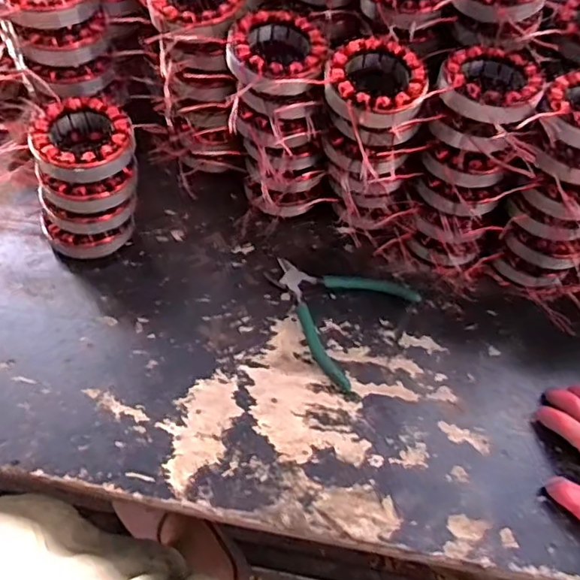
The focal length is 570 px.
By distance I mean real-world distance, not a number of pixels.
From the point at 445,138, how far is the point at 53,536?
481 mm

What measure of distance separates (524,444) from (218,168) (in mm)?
417

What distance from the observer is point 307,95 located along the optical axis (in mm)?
508

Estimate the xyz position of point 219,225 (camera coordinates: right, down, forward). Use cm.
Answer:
(-7.7, -7.0, 61.1)

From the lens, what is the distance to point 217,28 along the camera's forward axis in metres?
0.525

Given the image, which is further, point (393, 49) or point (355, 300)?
point (355, 300)

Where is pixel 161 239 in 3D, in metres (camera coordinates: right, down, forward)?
(-0.136, -0.053, 0.597)

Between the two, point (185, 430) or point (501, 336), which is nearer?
point (185, 430)

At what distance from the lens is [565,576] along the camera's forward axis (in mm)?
433

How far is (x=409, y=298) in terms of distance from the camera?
0.571 m

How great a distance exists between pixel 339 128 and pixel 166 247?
0.711 ft

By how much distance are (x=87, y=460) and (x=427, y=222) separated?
0.378 meters

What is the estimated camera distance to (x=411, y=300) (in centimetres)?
57.0

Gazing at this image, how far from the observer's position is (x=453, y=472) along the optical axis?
479mm

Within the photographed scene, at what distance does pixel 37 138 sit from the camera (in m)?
0.494

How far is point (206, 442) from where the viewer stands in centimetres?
47.9

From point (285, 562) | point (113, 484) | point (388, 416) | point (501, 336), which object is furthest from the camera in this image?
point (285, 562)

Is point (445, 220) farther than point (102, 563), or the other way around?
point (445, 220)

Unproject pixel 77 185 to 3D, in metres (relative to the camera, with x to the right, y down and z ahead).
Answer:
(-0.189, -0.093, 0.504)

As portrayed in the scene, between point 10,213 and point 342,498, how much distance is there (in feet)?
1.437

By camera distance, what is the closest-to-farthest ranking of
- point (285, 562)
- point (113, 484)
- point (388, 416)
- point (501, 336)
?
point (113, 484) < point (388, 416) < point (501, 336) < point (285, 562)

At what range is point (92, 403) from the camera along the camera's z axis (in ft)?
1.615

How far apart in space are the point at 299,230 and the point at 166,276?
15.3cm
